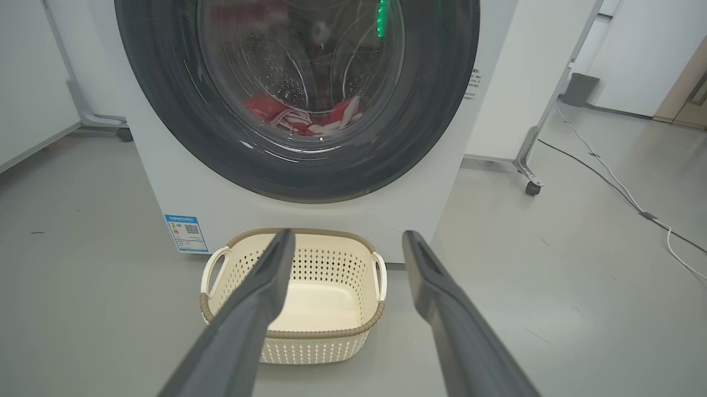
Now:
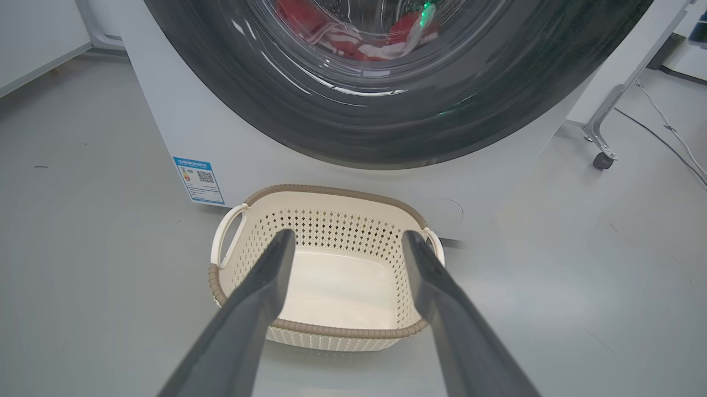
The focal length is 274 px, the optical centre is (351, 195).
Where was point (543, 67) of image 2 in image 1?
[426, 130]
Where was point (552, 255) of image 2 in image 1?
[492, 269]
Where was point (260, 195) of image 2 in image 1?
[239, 239]
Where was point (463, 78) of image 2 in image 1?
[379, 140]
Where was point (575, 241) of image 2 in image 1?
[512, 256]
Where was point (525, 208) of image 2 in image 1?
[468, 233]
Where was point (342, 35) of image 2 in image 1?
[297, 118]
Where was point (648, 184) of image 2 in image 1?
[575, 203]
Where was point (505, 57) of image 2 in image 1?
[402, 125]
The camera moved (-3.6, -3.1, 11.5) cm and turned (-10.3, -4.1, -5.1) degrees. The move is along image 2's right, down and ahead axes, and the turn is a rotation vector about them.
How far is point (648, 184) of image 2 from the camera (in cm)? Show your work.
In image 1: (575, 203)
Lens distortion: too large to triangulate
Depth ≈ 84.5 cm
